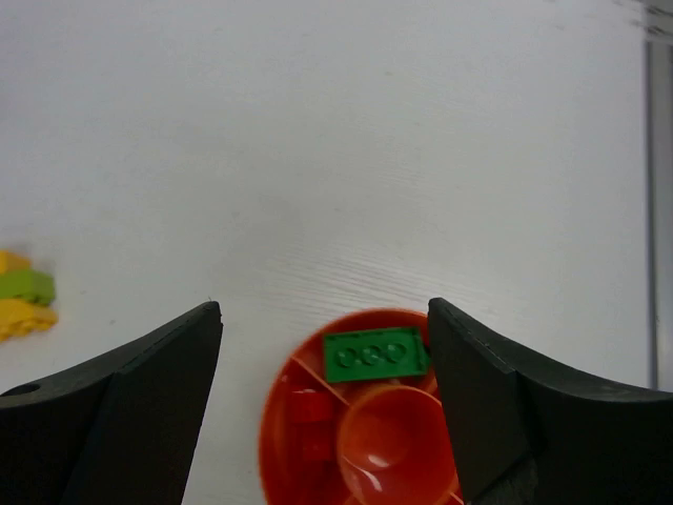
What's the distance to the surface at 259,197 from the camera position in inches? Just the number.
14.2
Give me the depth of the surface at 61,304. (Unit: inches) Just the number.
12.8
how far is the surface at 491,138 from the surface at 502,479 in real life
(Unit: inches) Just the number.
14.3
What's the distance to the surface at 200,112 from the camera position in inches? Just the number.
14.9
